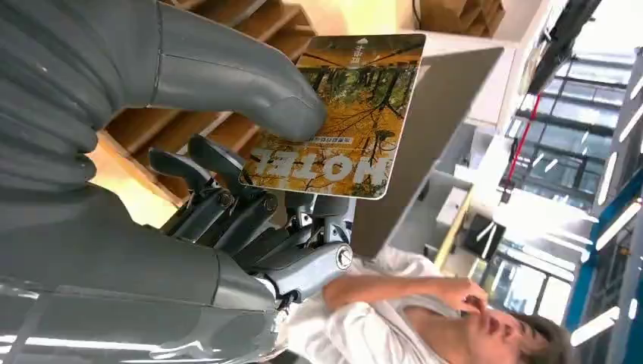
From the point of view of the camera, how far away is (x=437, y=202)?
9.706 ft

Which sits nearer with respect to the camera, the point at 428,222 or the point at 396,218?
the point at 396,218

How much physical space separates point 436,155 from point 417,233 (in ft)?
8.95

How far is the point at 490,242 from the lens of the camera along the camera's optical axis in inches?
117.20

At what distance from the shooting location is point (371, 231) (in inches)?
12.16

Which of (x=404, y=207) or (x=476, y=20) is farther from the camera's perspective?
(x=476, y=20)

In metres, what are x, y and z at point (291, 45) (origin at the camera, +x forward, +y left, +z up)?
(0.316, 0.030, 0.134)

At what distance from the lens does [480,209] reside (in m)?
3.06

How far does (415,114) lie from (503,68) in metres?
0.32

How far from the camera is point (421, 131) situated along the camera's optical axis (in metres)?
0.38

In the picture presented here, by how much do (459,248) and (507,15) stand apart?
8.198ft

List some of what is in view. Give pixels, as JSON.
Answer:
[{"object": "glossy printed card", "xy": [340, 114]}]

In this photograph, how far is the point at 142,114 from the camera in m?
0.24

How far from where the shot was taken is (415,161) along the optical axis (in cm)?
35.1

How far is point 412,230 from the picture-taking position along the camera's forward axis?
2.96 metres

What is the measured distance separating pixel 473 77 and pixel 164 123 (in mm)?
362

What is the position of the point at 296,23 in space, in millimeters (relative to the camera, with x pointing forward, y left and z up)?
(323, 26, 159)

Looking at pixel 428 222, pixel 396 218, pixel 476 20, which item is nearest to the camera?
pixel 396 218
